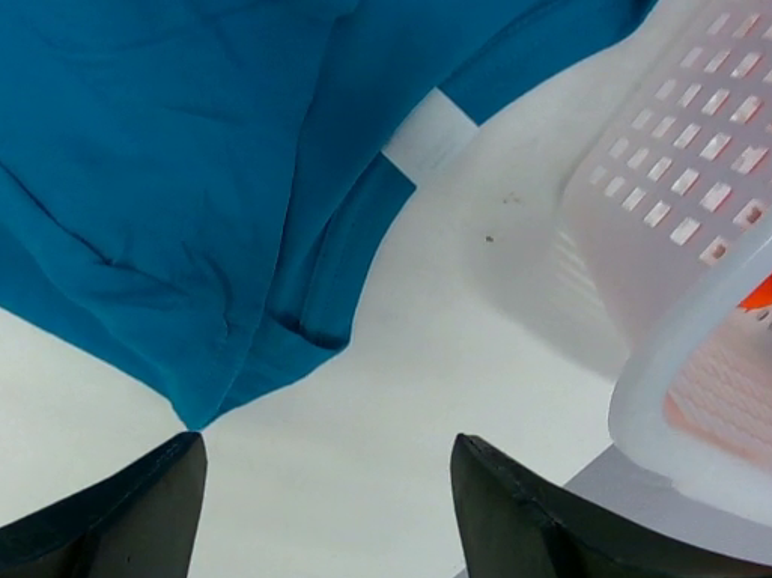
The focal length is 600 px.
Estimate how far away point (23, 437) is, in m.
0.233
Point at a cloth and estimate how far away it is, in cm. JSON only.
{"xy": [155, 176], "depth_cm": 18.1}
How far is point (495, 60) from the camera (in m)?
0.177
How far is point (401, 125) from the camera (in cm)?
18.3
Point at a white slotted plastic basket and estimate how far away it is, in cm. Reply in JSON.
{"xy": [680, 214], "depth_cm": 15.1}
